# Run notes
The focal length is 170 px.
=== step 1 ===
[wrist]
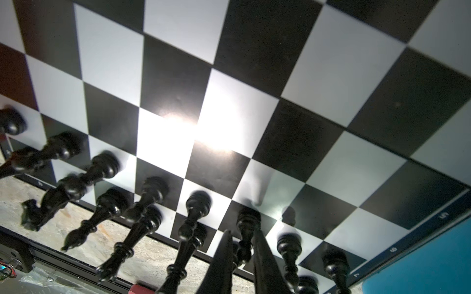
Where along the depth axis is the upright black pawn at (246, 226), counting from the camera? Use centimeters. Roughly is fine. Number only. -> 10
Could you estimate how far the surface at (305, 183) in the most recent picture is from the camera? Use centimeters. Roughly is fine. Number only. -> 9
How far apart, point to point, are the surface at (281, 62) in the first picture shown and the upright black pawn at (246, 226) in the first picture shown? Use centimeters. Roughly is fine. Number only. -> 9
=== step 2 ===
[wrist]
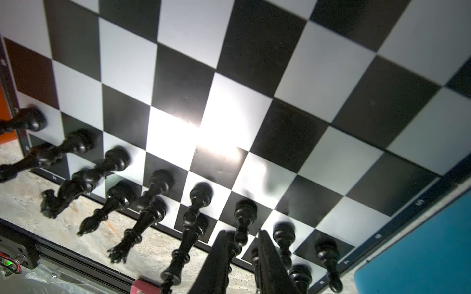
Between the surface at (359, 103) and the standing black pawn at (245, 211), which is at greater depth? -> standing black pawn at (245, 211)
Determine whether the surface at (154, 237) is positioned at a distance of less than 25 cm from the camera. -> Yes.
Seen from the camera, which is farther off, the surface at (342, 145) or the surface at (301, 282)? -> surface at (301, 282)
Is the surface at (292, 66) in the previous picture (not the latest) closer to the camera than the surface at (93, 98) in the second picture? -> Yes.
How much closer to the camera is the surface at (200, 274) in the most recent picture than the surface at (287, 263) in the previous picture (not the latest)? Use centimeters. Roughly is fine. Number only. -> 4
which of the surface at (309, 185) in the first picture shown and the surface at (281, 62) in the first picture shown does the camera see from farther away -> surface at (309, 185) in the first picture shown
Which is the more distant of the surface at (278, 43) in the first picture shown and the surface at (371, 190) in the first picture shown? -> surface at (371, 190) in the first picture shown
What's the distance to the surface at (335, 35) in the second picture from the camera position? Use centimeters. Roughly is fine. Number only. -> 7
